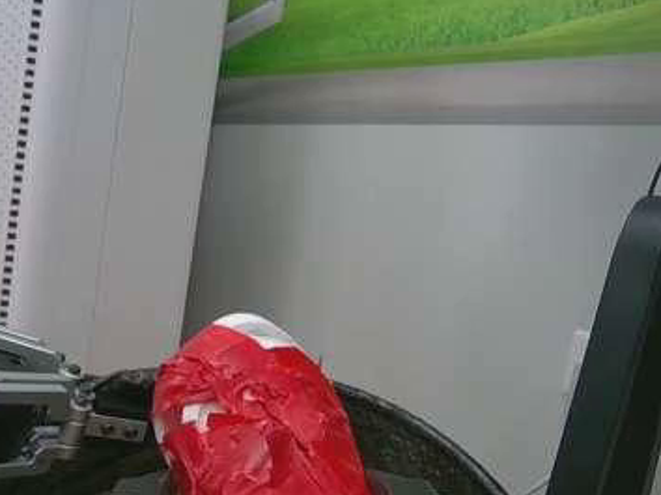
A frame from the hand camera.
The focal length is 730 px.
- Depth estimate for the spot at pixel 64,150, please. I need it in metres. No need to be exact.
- ~0.87 m
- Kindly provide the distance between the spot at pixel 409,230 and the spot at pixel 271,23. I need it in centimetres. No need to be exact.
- ~49 cm
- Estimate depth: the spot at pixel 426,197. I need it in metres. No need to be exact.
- ~1.13 m
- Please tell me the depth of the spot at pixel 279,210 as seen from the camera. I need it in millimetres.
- ~1308 mm
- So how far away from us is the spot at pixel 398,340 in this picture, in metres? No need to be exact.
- ~1.13 m
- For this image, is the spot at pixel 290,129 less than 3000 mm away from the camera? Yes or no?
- yes
